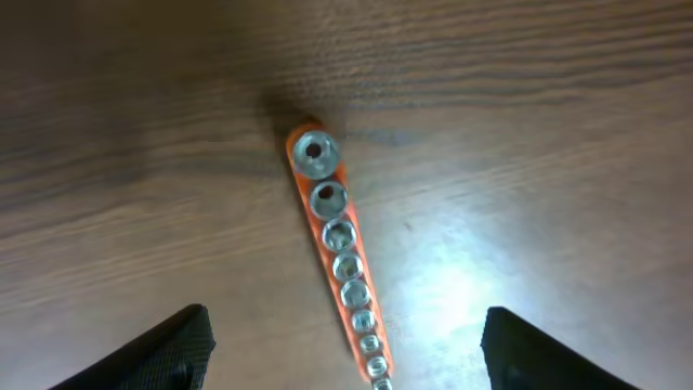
Query: The distance from the gripper fingertips to the orange socket rail @ [358, 242] is what? No need to be exact.
Result: ~5 centimetres.
